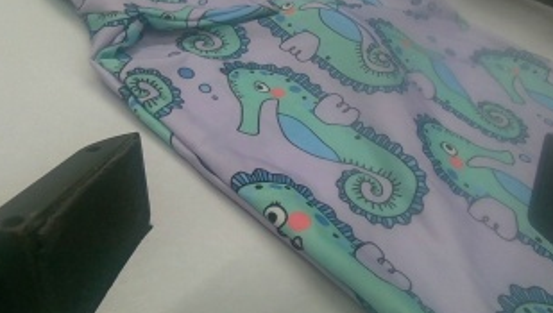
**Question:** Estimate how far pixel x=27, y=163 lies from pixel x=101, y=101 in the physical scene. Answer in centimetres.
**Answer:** 4.3 centimetres.

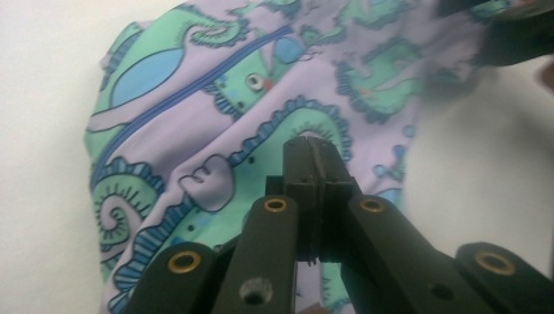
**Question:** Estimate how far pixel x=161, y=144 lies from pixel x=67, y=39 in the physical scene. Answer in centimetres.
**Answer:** 13.3 centimetres.

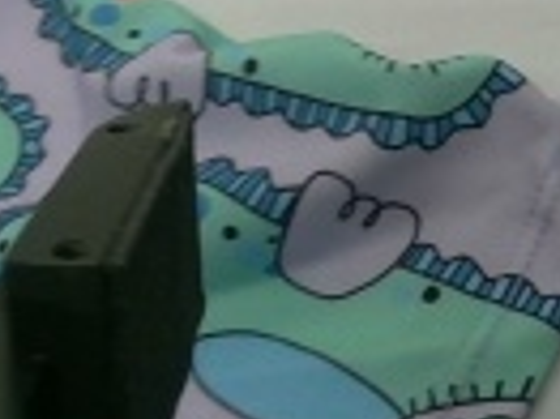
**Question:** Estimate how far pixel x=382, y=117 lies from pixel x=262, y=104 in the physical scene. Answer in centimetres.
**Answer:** 2.3 centimetres.

